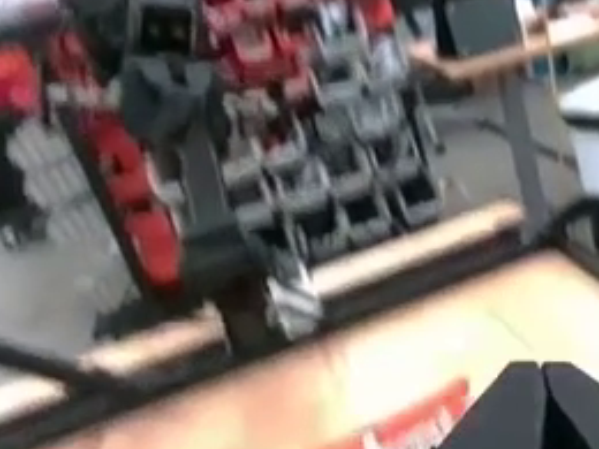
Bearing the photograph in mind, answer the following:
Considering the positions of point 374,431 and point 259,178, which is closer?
point 374,431

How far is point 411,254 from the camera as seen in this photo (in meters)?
0.95

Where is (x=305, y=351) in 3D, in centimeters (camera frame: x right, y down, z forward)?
(0.9, 14.0, 83.6)

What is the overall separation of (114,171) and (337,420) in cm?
231.1

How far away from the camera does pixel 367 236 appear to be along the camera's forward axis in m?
2.51

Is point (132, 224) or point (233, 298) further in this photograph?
point (132, 224)

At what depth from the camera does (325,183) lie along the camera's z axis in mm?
2480

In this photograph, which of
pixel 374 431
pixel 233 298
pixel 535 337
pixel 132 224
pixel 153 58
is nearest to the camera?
pixel 374 431

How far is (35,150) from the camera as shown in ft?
9.32

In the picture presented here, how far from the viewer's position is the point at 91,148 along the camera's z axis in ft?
9.23

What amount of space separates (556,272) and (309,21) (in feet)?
5.92

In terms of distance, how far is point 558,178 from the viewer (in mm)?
3197

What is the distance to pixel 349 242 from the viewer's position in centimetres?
250.7

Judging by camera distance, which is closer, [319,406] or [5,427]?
[319,406]

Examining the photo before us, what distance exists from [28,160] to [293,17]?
107.6cm

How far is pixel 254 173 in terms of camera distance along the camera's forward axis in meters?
2.46

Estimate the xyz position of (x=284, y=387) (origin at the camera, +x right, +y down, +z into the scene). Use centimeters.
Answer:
(-1.3, 16.8, 78.0)

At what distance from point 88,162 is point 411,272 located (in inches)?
82.45

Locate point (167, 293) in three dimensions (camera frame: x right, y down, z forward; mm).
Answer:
(-480, 266, 2984)

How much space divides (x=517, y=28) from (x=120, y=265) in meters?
1.76

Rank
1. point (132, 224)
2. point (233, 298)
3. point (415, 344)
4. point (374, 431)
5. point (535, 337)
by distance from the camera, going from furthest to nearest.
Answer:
1. point (132, 224)
2. point (233, 298)
3. point (415, 344)
4. point (535, 337)
5. point (374, 431)

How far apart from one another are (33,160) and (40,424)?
2.14 meters

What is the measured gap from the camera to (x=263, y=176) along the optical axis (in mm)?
2461
